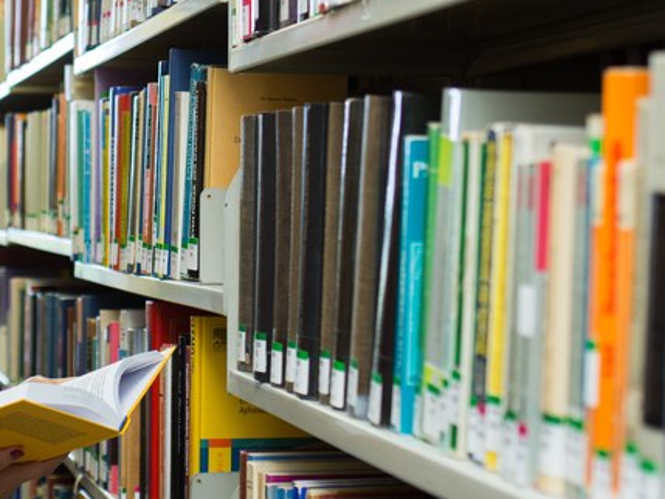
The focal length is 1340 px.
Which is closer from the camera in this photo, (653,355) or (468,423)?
(653,355)

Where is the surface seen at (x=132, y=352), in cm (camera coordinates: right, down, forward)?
(-32, 16, 211)

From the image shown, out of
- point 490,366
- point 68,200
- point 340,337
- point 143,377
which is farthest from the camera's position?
point 68,200

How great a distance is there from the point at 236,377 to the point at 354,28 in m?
0.50

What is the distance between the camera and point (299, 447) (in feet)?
5.68

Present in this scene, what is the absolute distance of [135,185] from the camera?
6.64 ft

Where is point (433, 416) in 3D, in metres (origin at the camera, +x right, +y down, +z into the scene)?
(0.08, 0.13, 1.06)

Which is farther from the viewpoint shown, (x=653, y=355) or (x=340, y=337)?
(x=340, y=337)

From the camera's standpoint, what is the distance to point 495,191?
0.96 metres

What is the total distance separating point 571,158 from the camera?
2.83 ft

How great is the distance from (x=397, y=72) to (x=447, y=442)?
0.62 meters

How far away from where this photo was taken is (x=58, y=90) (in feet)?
11.3

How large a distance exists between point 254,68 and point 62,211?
1100 mm

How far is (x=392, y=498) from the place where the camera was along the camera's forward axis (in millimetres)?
1337

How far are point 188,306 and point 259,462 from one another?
47 centimetres

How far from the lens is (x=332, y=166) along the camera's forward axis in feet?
4.09

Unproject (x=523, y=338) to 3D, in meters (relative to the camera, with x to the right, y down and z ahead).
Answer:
(0.13, 0.06, 0.91)

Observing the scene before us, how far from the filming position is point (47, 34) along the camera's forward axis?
9.47 feet

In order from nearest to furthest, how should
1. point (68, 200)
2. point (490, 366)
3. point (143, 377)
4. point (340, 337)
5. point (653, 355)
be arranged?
point (653, 355)
point (490, 366)
point (340, 337)
point (143, 377)
point (68, 200)

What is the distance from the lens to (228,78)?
5.55ft

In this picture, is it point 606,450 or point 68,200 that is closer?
point 606,450

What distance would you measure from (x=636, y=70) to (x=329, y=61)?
28.3 inches

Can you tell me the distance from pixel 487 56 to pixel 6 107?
2.96 metres
